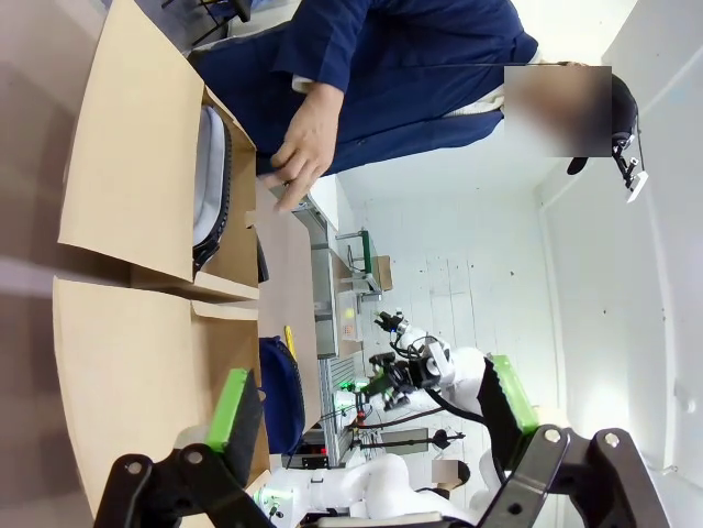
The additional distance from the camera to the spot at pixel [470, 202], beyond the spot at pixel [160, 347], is 3.45 meters.
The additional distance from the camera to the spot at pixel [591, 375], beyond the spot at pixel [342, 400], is 0.66 meters.
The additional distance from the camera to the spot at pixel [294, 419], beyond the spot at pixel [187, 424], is 0.37 meters.
